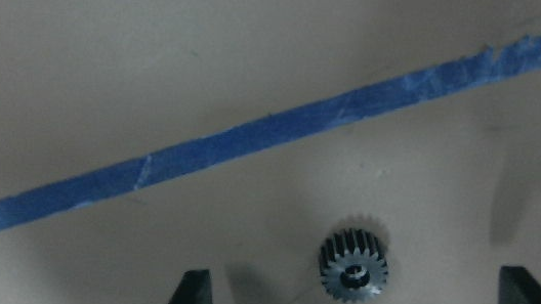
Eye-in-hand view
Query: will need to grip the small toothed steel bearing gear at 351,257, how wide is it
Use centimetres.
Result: 2.1 centimetres.
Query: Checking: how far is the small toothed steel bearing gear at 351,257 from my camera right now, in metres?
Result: 0.151 metres.
